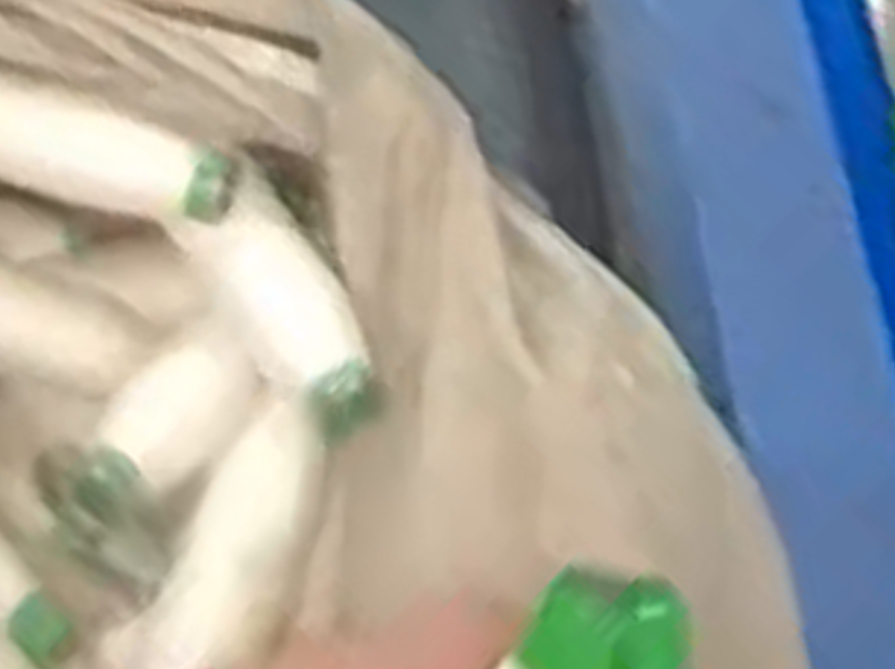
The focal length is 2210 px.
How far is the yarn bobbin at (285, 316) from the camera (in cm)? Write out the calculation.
Edge pixels: (218, 190), (369, 417)
True size ≈ 9.1 cm
Size in pixels = sqrt((369 - 218)^2 + (417 - 190)^2) = 273 px
Distance = focal length * true size / size in pixels = 2210 * 9.1 / 273 = 73.7 cm
